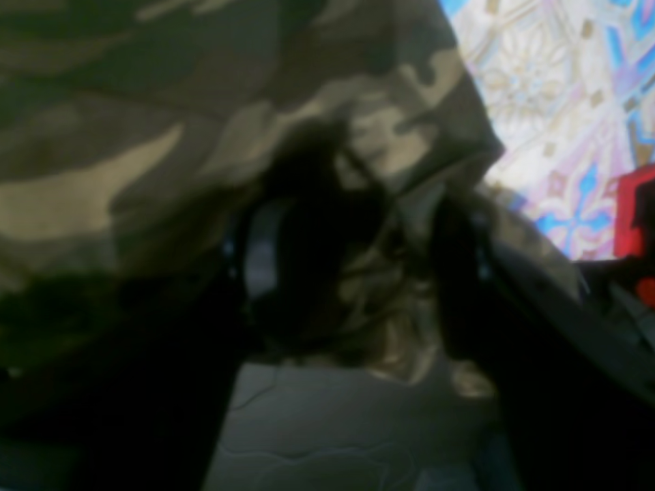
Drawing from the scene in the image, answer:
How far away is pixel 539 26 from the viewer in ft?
0.490

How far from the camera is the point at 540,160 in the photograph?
17.7cm

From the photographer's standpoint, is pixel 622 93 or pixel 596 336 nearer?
pixel 596 336

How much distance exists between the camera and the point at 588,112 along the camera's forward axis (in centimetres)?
17.4

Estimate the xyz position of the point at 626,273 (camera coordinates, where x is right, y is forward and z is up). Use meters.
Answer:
(0.189, 0.218, -0.018)

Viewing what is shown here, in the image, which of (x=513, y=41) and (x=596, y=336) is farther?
(x=513, y=41)

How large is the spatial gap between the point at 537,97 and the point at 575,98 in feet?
0.078

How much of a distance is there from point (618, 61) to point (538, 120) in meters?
0.051

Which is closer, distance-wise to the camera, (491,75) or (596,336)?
(596,336)

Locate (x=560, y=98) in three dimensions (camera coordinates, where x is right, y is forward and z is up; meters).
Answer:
(0.110, 0.167, 0.070)

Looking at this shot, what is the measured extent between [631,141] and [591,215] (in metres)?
0.044

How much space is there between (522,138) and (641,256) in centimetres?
11.6

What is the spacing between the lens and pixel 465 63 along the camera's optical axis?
0.463 ft

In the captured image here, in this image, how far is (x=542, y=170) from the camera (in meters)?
0.180

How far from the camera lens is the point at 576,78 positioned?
164mm

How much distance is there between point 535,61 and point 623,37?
2.03 inches

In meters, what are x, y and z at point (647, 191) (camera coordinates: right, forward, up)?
(0.177, 0.190, 0.030)

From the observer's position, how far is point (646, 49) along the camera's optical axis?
0.168 m

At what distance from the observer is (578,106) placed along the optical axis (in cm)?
17.1

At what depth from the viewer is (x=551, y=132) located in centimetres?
17.3

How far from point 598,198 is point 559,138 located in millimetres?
52
